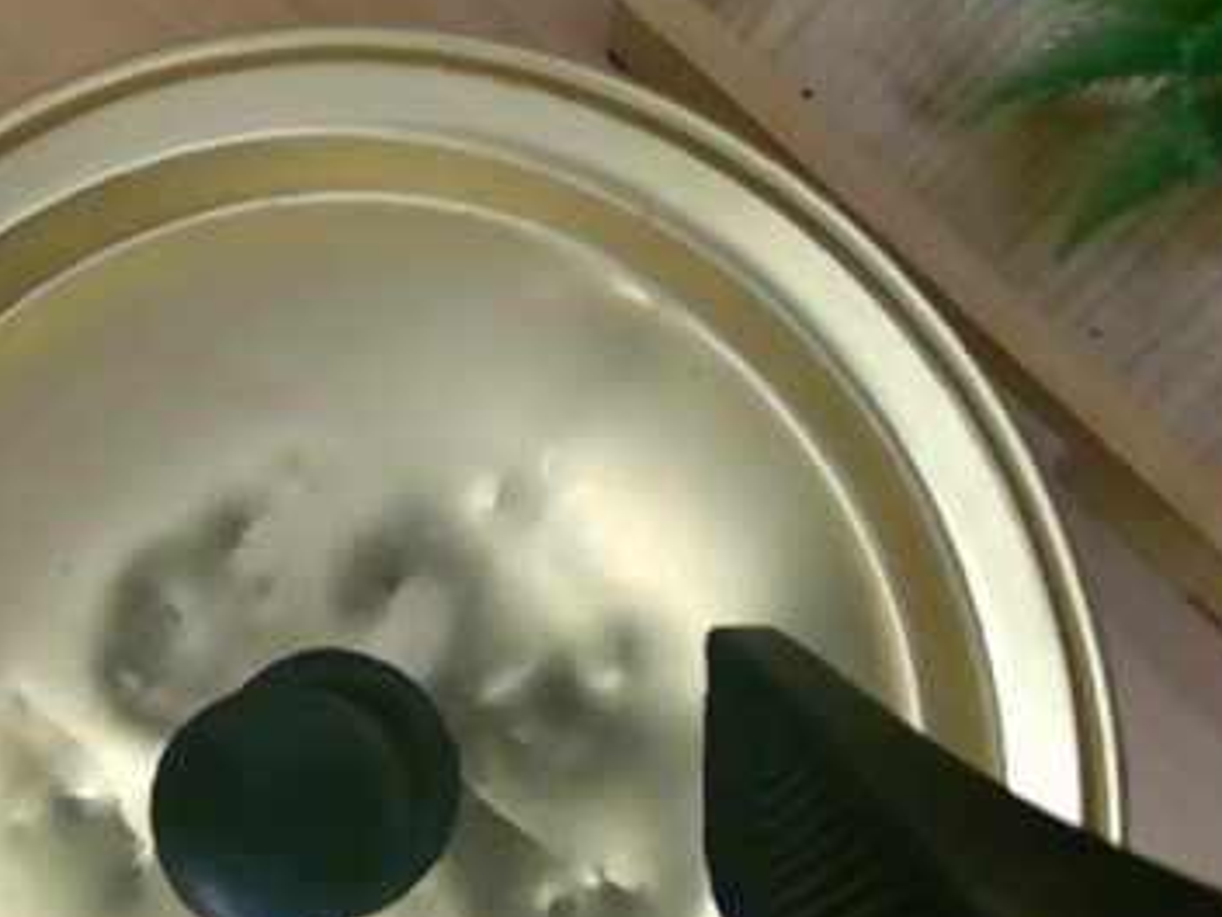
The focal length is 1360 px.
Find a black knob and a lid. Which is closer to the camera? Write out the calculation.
Black knob: at (310, 790), depth ≈ 12.2 cm
Lid: at (411, 352), depth ≈ 15.8 cm
Comparison: 12.2 < 15.8
Closer to the camera: black knob
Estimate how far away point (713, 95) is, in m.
0.213
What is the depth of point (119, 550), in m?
0.155
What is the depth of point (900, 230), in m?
0.204
